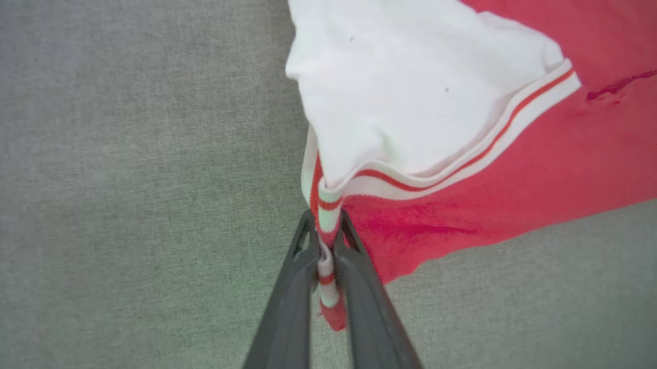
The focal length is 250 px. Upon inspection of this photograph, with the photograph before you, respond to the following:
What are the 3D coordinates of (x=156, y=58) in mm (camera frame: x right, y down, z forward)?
(-90, -71, 125)

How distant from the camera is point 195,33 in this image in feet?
0.419

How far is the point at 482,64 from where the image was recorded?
0.442ft

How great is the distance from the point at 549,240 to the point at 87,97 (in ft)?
0.903

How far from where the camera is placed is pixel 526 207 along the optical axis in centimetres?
14.4

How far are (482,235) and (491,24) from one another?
122mm

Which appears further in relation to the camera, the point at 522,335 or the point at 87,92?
the point at 522,335

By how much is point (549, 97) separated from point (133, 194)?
231 mm

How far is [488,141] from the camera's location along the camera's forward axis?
0.433 feet

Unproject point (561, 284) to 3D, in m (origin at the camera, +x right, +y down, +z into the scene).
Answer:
(0.150, 0.058, 0.158)

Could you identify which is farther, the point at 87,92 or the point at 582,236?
the point at 582,236

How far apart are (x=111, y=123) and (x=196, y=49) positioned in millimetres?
57

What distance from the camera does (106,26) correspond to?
0.123m

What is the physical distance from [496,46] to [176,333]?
8.98 inches

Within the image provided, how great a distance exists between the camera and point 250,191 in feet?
0.421

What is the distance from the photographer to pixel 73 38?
0.121m

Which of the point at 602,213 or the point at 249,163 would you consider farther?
the point at 602,213

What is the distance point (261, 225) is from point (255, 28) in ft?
0.345

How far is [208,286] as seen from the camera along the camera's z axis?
0.126 meters

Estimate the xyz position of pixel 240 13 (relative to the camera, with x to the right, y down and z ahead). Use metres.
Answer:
(-0.048, -0.098, 0.131)

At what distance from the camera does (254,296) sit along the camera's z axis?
12.9 centimetres
